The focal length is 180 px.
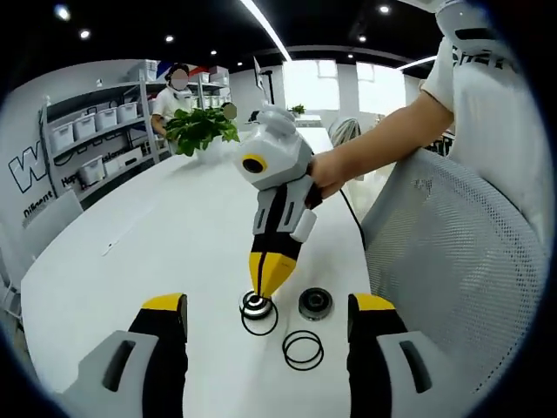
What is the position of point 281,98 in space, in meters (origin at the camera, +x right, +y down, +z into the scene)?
(0.162, -3.374, 4.762)

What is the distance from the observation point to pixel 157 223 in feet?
1.394

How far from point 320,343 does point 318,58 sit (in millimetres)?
6007

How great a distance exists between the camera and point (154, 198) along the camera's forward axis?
579 millimetres

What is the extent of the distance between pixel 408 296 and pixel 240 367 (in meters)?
0.228

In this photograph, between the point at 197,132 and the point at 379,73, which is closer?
the point at 197,132

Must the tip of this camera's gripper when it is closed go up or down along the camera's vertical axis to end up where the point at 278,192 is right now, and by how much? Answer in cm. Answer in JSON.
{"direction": "up", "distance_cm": 8.2}

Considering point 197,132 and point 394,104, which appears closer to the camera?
point 197,132

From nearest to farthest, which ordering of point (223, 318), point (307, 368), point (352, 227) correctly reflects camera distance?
point (307, 368) < point (223, 318) < point (352, 227)

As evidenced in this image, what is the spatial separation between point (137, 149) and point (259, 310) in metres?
2.740

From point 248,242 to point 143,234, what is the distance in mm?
296

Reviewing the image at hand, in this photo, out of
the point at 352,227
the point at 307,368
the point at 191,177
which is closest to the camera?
the point at 307,368

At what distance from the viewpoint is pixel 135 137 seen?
2002 mm

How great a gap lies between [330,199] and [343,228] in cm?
11.9

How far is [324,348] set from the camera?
163 millimetres

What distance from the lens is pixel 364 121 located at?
4505mm

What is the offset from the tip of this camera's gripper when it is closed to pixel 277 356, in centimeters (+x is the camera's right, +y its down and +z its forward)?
(-0.2, 10.4, 4.5)

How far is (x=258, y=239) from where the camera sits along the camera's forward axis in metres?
0.206

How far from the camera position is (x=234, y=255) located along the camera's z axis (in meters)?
0.310

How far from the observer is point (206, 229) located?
1.256 feet

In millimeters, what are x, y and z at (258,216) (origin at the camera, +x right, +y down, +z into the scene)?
(-21, 5, 223)

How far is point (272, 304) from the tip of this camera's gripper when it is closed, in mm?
113

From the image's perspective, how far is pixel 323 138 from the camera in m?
1.178

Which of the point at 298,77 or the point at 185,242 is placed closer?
the point at 185,242

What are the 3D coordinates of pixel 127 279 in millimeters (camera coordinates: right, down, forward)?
(-294, 133, 259)

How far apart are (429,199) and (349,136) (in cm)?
100.8

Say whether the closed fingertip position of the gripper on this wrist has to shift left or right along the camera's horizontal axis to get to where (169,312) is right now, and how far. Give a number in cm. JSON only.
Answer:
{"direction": "left", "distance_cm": 6.1}
